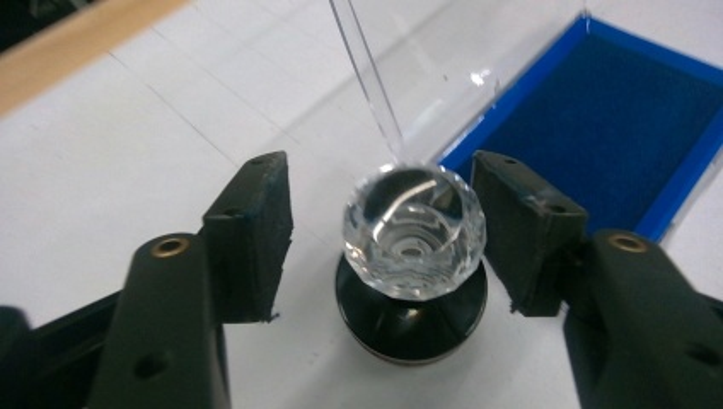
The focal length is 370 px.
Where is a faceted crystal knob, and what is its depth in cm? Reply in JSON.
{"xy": [415, 234], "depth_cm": 9.0}
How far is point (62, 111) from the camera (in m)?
0.216
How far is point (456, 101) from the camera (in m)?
0.193
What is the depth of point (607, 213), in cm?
14.1
